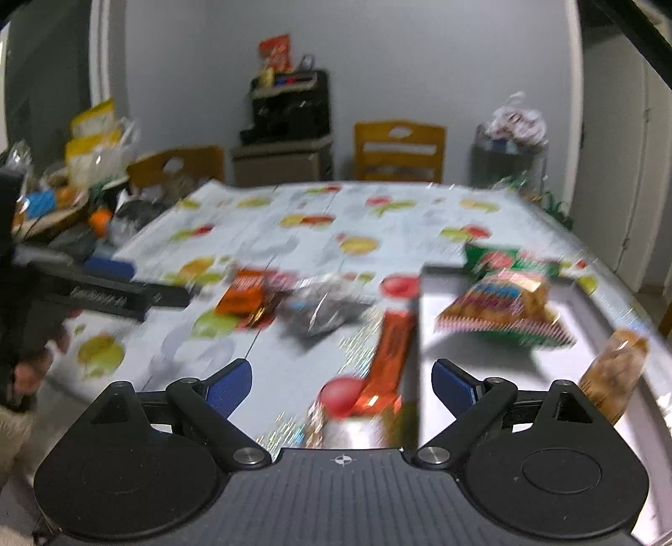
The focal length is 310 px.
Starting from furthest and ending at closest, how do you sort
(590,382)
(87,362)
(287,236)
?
(287,236) → (87,362) → (590,382)

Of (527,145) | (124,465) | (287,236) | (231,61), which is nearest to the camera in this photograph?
(124,465)

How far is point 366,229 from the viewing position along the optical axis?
0.51 meters

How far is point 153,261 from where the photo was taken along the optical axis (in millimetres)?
461

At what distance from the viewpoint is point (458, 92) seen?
1236 millimetres

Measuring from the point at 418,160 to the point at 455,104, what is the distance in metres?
0.38

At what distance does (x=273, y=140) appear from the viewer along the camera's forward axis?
1.28 meters

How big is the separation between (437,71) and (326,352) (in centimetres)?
151.1

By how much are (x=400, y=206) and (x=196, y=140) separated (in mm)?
1384

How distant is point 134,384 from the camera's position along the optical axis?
0.24 metres

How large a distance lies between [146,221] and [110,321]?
34.5cm

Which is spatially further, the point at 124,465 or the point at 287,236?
the point at 287,236

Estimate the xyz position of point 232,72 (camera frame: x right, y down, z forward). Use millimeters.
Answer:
(-606, -1168, 1323)

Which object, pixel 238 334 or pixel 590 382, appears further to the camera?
pixel 238 334

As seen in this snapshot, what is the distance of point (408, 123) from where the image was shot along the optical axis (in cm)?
126.7

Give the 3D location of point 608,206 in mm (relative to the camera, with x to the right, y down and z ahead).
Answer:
(2100, -651, 1765)

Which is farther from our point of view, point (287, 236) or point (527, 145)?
point (527, 145)

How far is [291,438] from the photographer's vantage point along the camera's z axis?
0.659ft

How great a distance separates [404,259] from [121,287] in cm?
34.3

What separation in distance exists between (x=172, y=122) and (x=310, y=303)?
4.797ft

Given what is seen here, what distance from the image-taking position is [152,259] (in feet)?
1.54

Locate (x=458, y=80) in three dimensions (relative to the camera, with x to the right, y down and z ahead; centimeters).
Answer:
(55.2, -100.7, 120.3)

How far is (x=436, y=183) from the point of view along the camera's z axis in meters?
1.34
